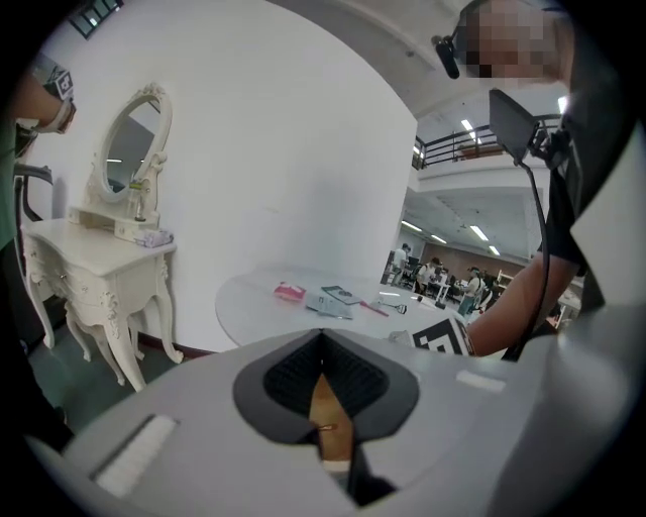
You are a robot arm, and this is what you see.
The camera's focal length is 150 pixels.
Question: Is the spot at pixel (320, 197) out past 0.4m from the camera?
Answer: yes

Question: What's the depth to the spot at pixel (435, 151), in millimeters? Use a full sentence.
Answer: The estimated depth of the spot at pixel (435, 151) from the camera is 2554mm.

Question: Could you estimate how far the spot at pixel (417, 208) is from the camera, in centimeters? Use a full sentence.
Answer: The range from the camera to the spot at pixel (417, 208) is 379.9cm.

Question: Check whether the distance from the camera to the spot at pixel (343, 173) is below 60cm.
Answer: no

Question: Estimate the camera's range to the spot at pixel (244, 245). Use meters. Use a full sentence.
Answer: The camera sees the spot at pixel (244, 245) at a depth of 0.691m.

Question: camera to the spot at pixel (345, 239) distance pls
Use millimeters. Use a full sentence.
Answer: From where the picture was taken, the spot at pixel (345, 239) is about 853mm away.

